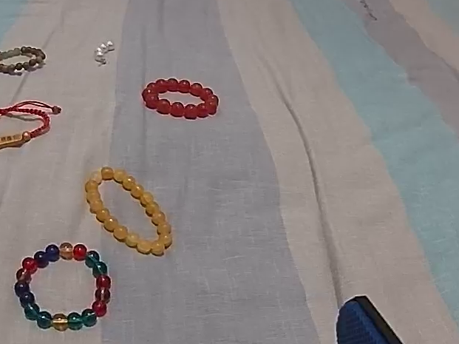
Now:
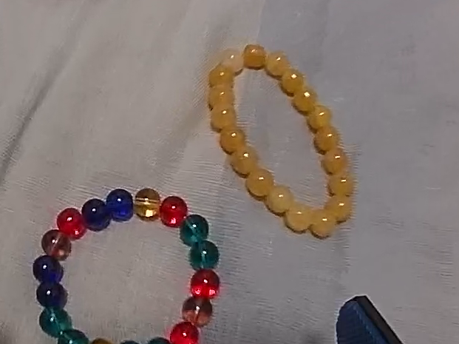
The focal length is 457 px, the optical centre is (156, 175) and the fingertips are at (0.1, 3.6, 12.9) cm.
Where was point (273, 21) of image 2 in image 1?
[115, 152]
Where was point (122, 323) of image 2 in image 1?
[66, 308]
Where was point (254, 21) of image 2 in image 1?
[105, 154]
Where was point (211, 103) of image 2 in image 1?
[88, 199]
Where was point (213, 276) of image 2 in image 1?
[107, 278]
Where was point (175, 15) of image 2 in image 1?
[62, 157]
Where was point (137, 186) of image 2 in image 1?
[60, 242]
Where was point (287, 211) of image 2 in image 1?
[137, 244]
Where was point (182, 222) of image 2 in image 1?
[86, 256]
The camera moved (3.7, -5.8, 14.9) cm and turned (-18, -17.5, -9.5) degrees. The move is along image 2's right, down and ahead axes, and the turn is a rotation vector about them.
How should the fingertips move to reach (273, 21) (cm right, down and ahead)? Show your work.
In image 1: (115, 152)
Lens distortion: too large to triangulate
Depth ≈ 20.0 cm
Right of the camera ≈ 5.4 cm
Down from the camera ≈ -7.2 cm
Offset = (right, down, depth) - fingertips = (5.4, -7.2, 20.0) - (0.1, 3.6, 12.9) = (5.3, -10.8, 7.1) cm
Would closing now pinch that exact spot? no
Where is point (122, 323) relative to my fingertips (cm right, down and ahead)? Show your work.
In image 1: (66, 308)
Lens distortion: small
Corrected for the turn = (66, 308) rotated by (18, 17.5, 9.5) degrees = (200, 155)
Shift in y = 155 - 323 = -168 px
Pixels from centre = 155 - 175 = -20 px
Depth = (focal length × move down - pixels from centre × move ahead) / shift = (457 × (-5.8) - (-20) × 14.9) / (-168) = (-2650.6 - (-298)) / (-168) = -2352.6 / (-168) = 14.0 cm
Right of the camera ≈ -1.1 cm
Down from the camera ≈ 4.7 cm
Offset = (right, down, depth) - fingertips = (-1.1, 4.7, 14.0) - (0.1, 3.6, 12.9) = (-1.2, 1.1, 1.1) cm
Would closing now pinch that exact spot? maybe
